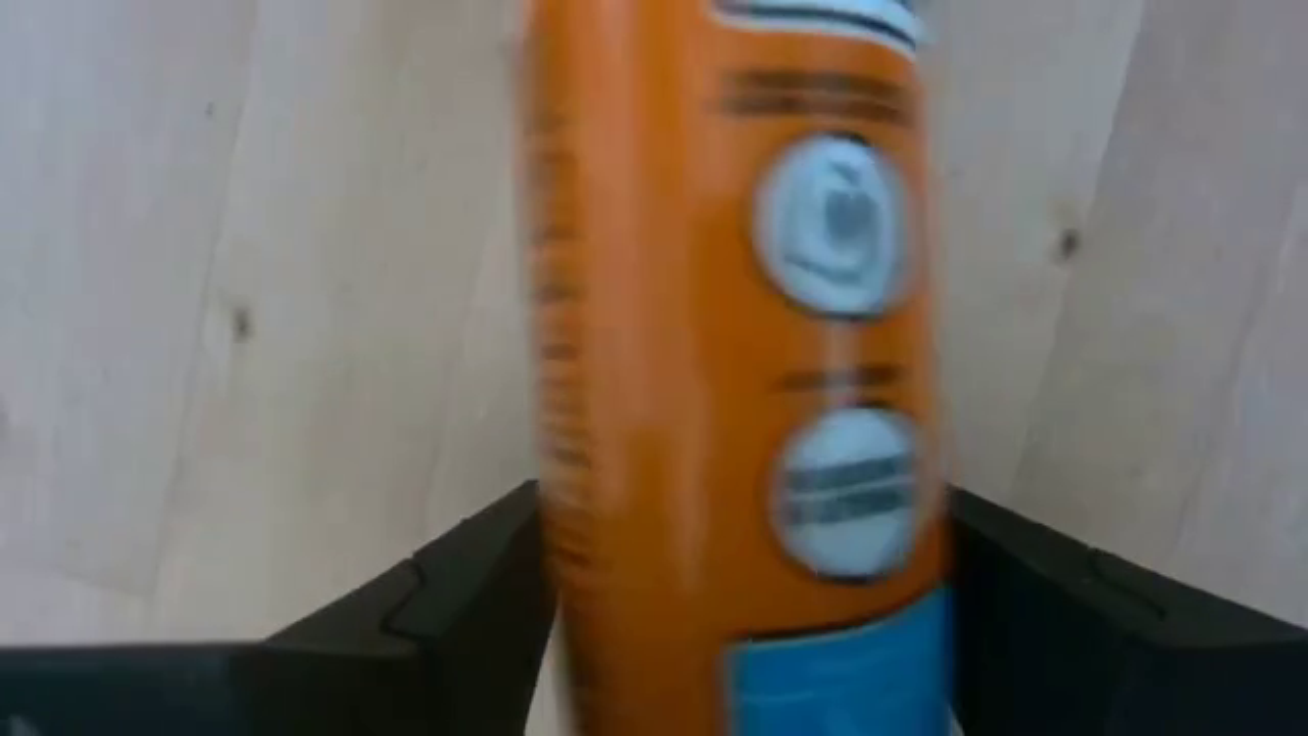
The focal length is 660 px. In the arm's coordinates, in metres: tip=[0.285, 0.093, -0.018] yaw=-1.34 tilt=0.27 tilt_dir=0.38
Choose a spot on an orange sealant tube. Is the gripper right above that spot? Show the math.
Orange sealant tube: pixel (742, 499)
Spot straight below the gripper: (720, 490)
Gap right in the picture ≈ 0.000 m
Gap up in the picture ≈ 0.009 m
Picture right, in the arm's axes = (cos(yaw), sin(yaw)) = (cos(-1.34), sin(-1.34)) = (0.229, -0.973)
Picture up, in the arm's axes = (-sin(yaw), cos(yaw)) = (0.973, 0.229)
Move = gap right × picture right + gap up × picture up = 0.000 × (0.229, -0.973) + 0.009 × (0.973, 0.229) = (0.009, 0.002) m
Target = tip + move = (0.285, 0.093) + (0.009, 0.002) = (0.294, 0.095) m
Distance to move = √(0.009² + 0.002²) = 0.009 m
Lined up (within 0.02 m)? 0.009 < 0.02, so yes
